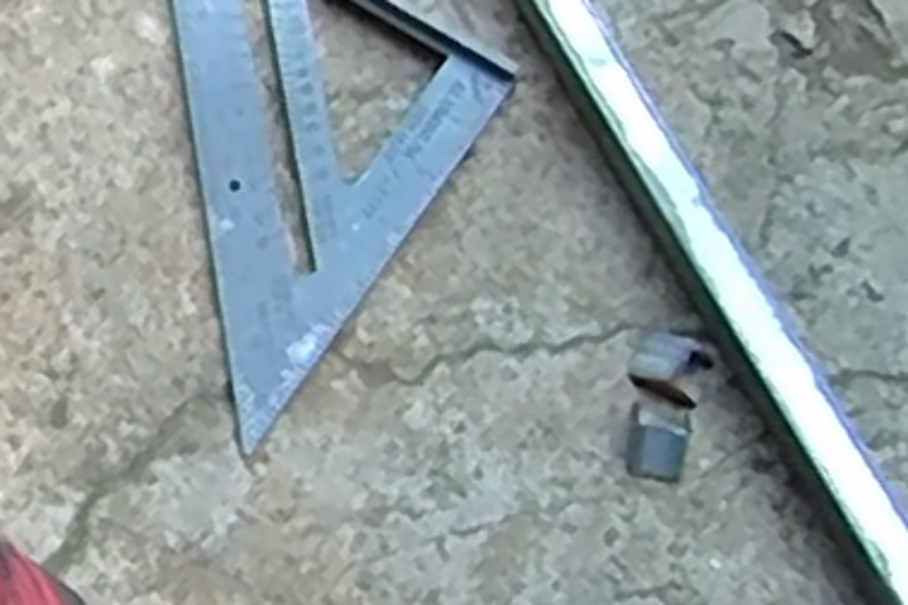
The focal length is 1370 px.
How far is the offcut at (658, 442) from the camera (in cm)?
48.9
